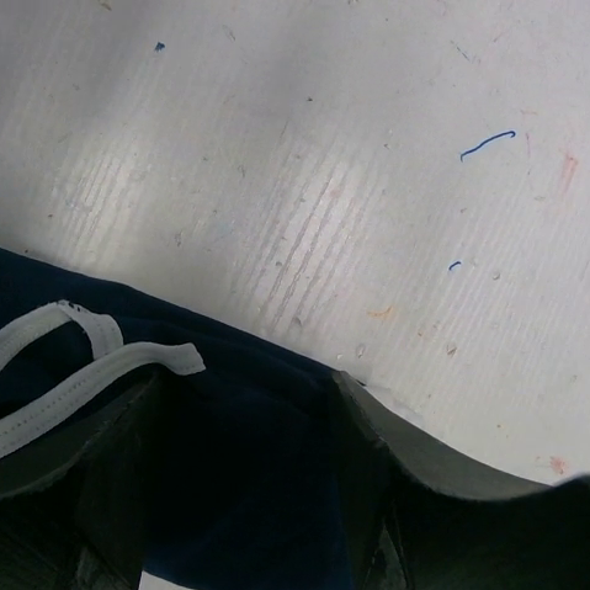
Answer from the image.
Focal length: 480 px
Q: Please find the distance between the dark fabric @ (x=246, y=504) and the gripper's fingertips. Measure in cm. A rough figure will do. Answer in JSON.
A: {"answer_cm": 4}
